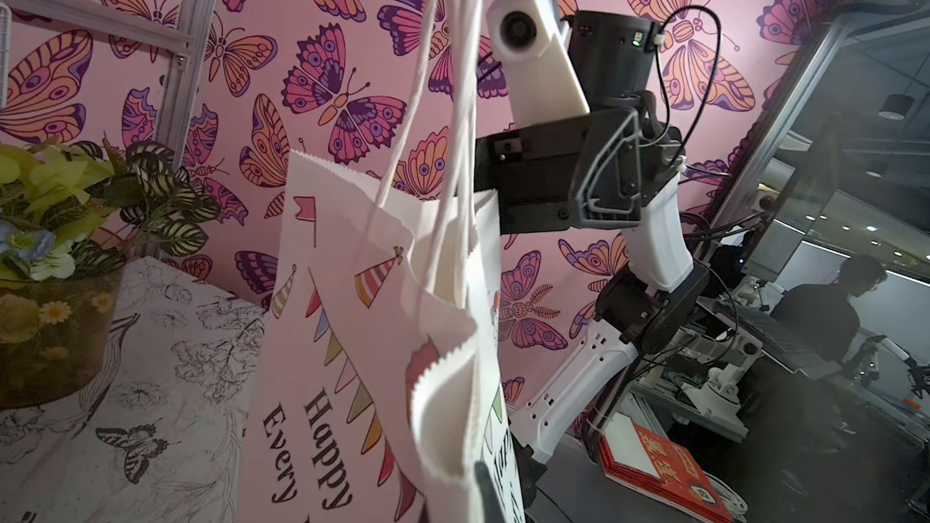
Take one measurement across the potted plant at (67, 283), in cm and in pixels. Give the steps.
True size ≈ 29.6 cm
Opposite edges: (67, 144), (67, 394)
Size in pixels = 394 − 144 = 250 px
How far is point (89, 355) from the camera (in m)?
0.49
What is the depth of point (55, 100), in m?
0.56
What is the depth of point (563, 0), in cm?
65.9
